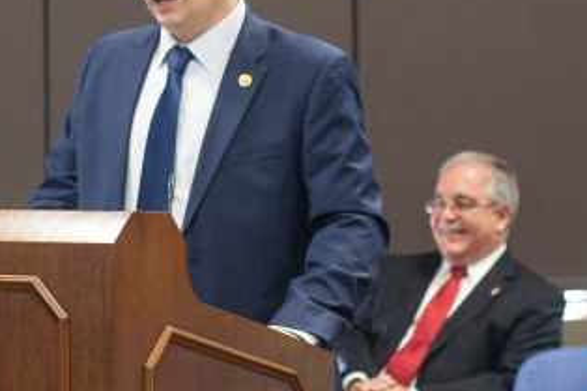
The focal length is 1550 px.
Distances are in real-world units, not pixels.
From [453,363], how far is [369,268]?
2.16 m

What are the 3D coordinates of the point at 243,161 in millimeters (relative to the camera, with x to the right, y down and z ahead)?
(-79, -54, 2465)

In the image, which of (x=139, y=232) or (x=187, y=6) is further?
(x=187, y=6)

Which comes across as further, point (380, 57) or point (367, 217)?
point (380, 57)

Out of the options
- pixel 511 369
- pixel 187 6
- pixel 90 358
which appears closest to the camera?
pixel 90 358

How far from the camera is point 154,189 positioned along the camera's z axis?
2.47m

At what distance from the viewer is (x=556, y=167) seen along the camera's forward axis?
17.1ft

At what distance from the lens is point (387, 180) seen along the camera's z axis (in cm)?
496

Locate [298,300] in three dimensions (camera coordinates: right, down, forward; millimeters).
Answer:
(7, 157, 2329)

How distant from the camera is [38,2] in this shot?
15.0 feet

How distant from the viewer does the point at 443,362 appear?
455 cm

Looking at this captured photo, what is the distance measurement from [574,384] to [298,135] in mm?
2011

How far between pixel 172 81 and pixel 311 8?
2425 millimetres

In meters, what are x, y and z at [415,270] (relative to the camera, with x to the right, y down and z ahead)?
(0.38, 0.23, 4.80)

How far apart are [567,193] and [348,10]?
996 millimetres

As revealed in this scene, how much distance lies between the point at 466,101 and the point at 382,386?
1092 mm

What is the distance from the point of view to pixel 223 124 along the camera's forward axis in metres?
2.47

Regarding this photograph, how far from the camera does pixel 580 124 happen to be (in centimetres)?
524

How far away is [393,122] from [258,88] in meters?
2.50

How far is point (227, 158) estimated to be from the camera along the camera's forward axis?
96.8 inches

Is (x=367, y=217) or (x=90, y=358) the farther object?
(x=367, y=217)

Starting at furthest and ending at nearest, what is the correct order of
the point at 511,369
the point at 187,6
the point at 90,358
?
the point at 511,369, the point at 187,6, the point at 90,358

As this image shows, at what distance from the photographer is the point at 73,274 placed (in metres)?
1.86
